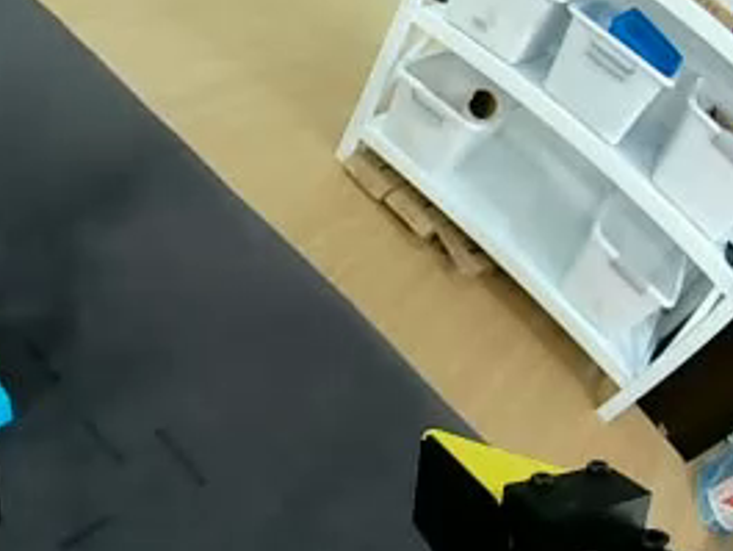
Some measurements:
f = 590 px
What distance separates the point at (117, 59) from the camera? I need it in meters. 1.64 meters
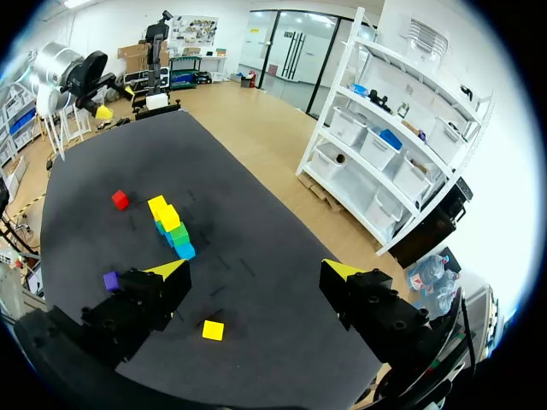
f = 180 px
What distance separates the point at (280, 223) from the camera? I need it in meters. 0.42 meters
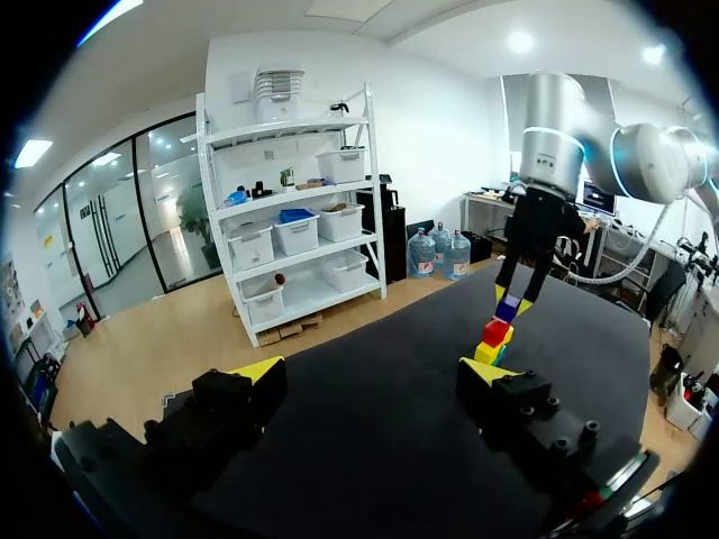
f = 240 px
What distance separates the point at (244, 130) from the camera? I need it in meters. 1.07 meters
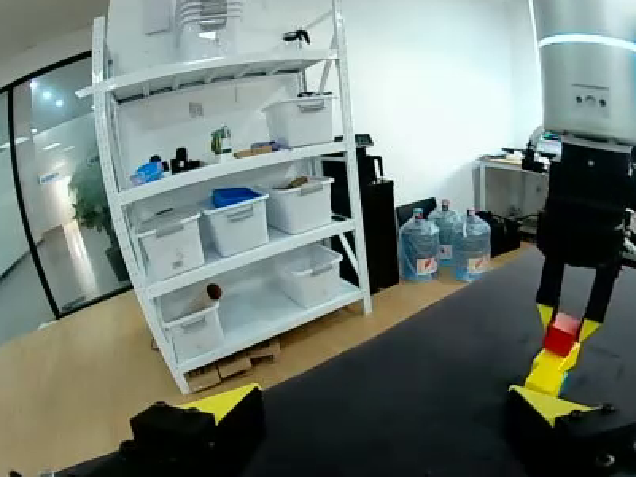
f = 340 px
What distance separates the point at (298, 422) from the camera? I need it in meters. 0.36 meters
